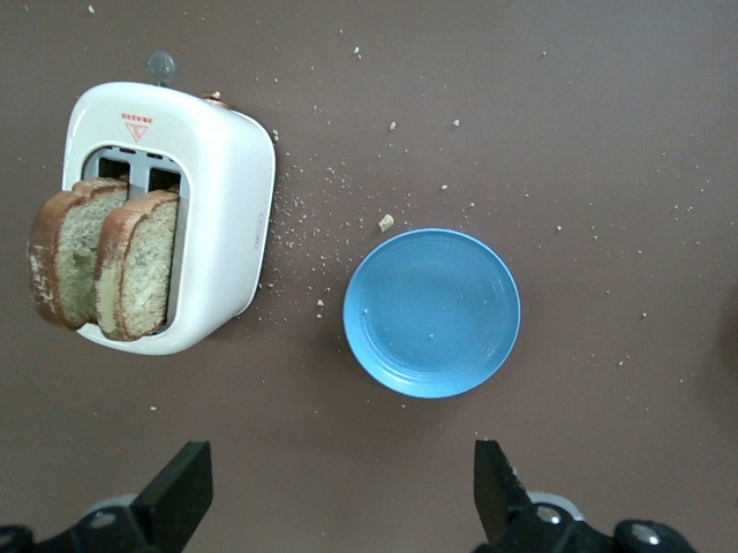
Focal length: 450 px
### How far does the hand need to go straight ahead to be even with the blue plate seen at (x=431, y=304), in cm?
35.5

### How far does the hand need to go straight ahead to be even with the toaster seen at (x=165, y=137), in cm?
18.9

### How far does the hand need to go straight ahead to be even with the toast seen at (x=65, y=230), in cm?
14.1

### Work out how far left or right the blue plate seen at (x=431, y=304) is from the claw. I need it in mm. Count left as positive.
-78

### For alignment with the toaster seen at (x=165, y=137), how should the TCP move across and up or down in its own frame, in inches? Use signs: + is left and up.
(5.8, 6.1)

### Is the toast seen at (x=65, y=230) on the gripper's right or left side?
left

